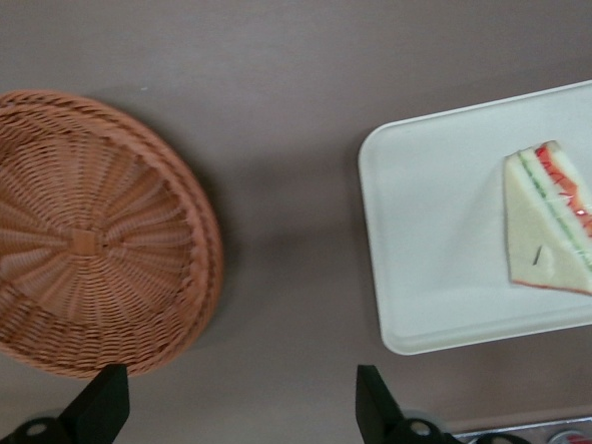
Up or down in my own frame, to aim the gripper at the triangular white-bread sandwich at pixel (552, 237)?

Up

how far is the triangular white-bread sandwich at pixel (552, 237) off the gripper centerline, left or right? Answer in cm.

Right: 26.7 centimetres

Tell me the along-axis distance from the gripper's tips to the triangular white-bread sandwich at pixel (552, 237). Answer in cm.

Around 19.4 centimetres

